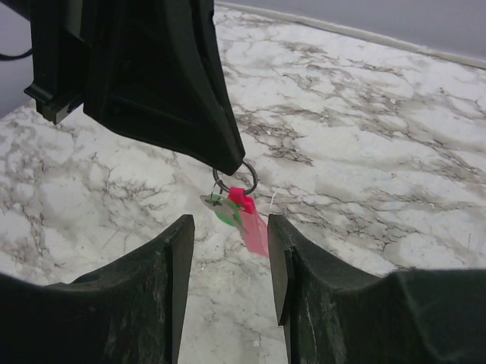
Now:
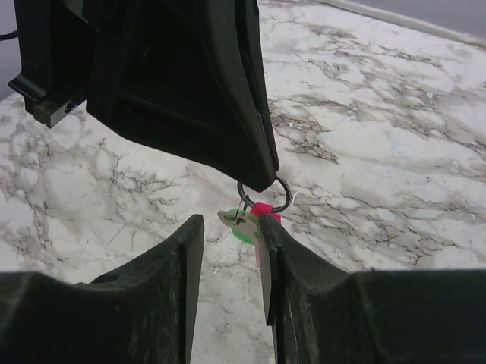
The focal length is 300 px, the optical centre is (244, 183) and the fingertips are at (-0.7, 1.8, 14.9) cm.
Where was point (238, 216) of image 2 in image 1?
[214, 198]
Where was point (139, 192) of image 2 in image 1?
[130, 200]
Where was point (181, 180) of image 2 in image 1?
[169, 186]
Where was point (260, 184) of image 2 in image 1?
[229, 168]
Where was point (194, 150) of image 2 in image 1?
[173, 142]
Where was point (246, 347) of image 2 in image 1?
[232, 333]
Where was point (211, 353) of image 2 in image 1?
[200, 340]
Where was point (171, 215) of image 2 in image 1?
[160, 219]
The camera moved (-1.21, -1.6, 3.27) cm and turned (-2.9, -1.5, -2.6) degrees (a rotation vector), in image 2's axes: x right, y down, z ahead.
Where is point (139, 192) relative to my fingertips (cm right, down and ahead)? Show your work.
Match in image 1: (130, 200)
Lens distortion: small
Without the rotation = (130, 200) rotated by (2.9, 1.5, 2.6) degrees = (139, 180)
Disparity in y = 180 - 192 = -12 px
Pixels from centre = 180 - 183 = -3 px
Depth = (focal length * move down - pixels from centre * move ahead) / disparity = (300 * (-1.6) - (-3) * 3.27) / (-12) = (-480 - (-9.81)) / (-12) = -470.19 / (-12) = 39.2 cm
Right of the camera = (x - centre x) * depth / focal length = (139 - 244) * 39.2 / 300 = -13.7 cm
Down from the camera = (y - centre y) * depth / focal length = (192 - 183) * 39.2 / 300 = 1.2 cm
Offset = (right, down, depth) - fingertips = (-13.7, 1.2, 39.2) - (-0.7, 1.8, 14.9) = (-13.0, -0.6, 24.3) cm
Would closing now pinch that exact spot? no
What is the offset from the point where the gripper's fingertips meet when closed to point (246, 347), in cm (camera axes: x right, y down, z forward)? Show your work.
Match in image 1: (232, 333)
Lens distortion: small
Without the rotation = (232, 333) rotated by (2.9, 1.5, 2.6) degrees = (234, 314)
Disparity in y = 314 - 347 = -33 px
Pixels from centre = 314 - 183 = 131 px
Depth = (focal length * move down - pixels from centre * move ahead) / disparity = (300 * (-1.6) - 131 * 3.27) / (-33) = (-480 - 428.37) / (-33) = -908.37 / (-33) = 27.5 cm
Right of the camera: about 0.2 cm
Down from the camera: about 15.2 cm
Offset = (right, down, depth) - fingertips = (0.2, 15.2, 27.5) - (-0.7, 1.8, 14.9) = (0.9, 13.4, 12.6) cm
Would closing now pinch that exact spot? no
